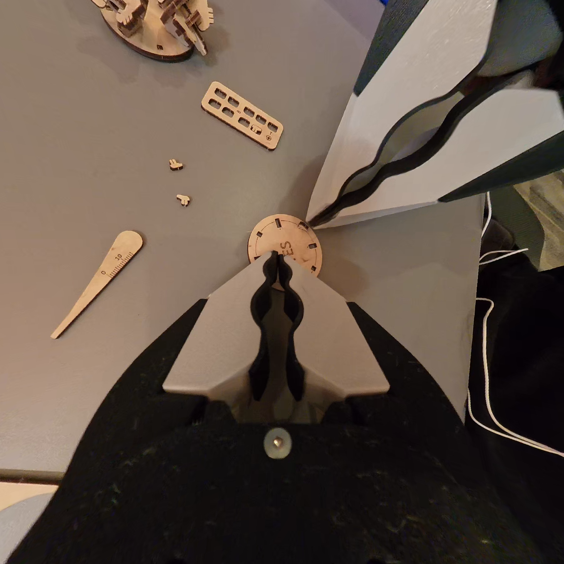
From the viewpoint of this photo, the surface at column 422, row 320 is 20 cm away.
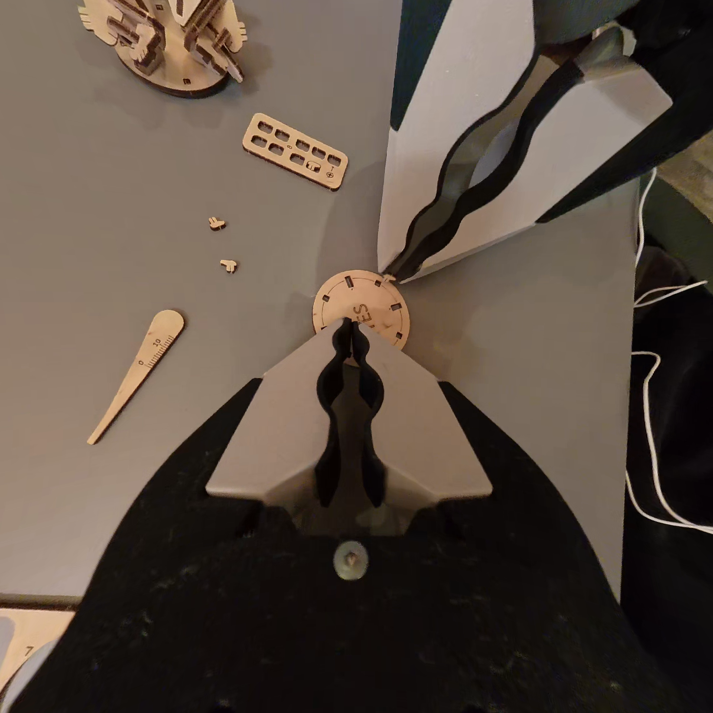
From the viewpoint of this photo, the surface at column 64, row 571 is 11 cm away.
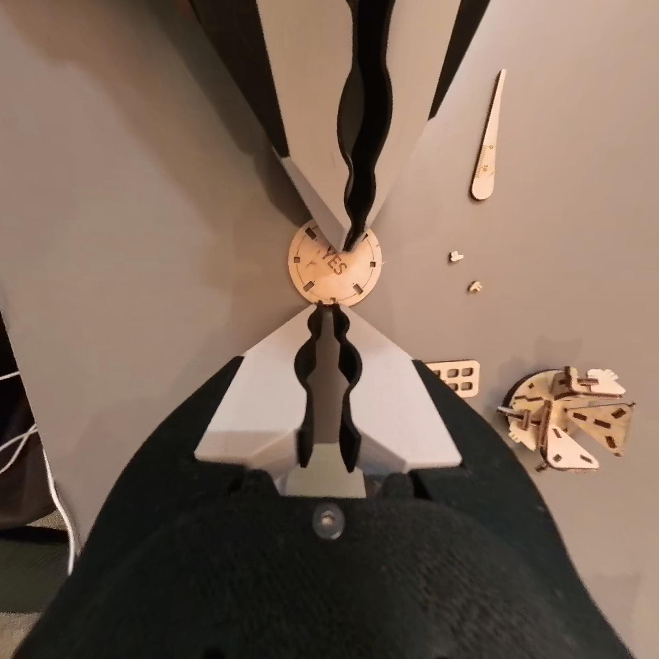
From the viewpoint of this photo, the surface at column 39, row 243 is 15 cm away.
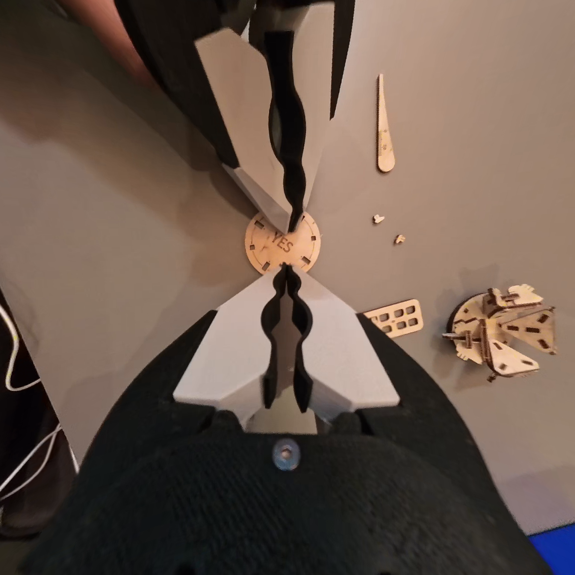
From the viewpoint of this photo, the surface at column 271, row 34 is 10 cm away.
